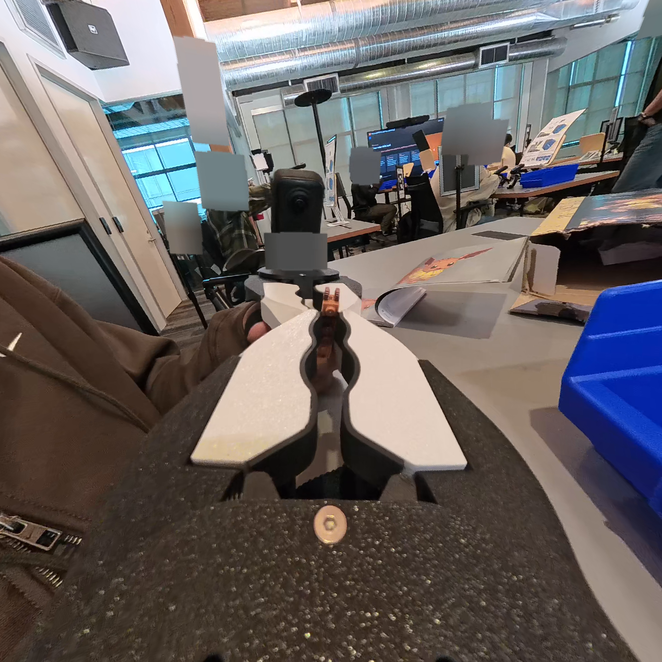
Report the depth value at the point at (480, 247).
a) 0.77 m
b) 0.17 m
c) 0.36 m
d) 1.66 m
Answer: c) 0.36 m
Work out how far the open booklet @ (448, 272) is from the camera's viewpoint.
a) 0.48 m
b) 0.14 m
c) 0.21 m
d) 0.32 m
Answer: d) 0.32 m
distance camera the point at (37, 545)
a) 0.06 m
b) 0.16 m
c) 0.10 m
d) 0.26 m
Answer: b) 0.16 m
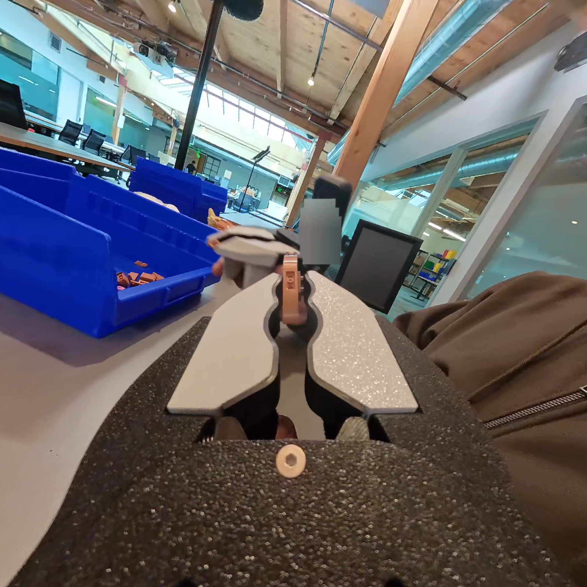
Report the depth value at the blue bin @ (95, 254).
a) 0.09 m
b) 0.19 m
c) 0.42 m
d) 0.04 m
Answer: b) 0.19 m
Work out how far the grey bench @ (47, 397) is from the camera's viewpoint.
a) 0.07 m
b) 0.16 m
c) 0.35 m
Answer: b) 0.16 m
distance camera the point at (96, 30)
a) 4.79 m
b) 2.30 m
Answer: a) 4.79 m
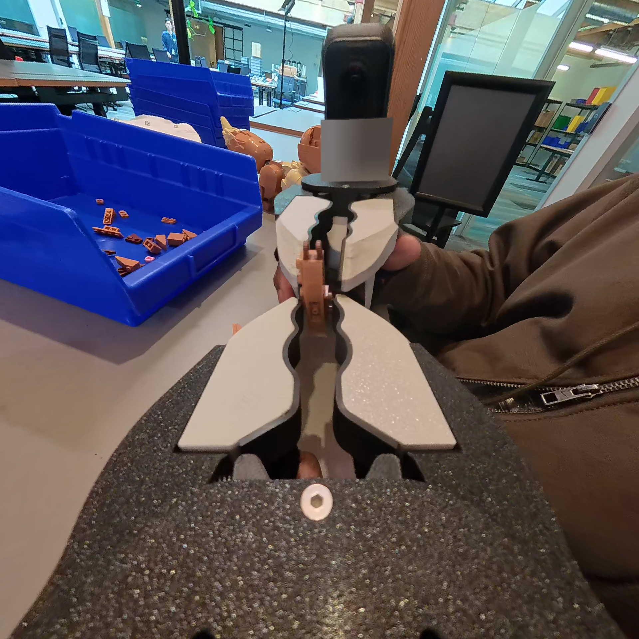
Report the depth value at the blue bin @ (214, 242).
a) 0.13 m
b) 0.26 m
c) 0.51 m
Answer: b) 0.26 m
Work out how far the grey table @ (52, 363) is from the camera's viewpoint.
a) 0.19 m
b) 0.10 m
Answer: a) 0.19 m
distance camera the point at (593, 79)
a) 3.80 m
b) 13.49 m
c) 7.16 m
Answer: a) 3.80 m
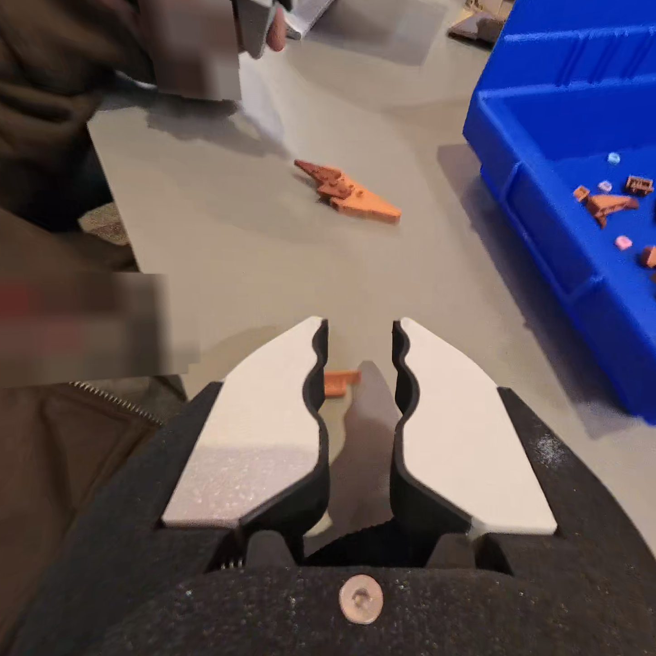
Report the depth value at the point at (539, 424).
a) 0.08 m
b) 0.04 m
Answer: a) 0.08 m
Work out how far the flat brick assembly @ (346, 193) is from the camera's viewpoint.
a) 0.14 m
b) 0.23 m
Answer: b) 0.23 m
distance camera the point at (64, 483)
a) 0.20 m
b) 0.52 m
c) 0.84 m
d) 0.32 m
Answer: a) 0.20 m
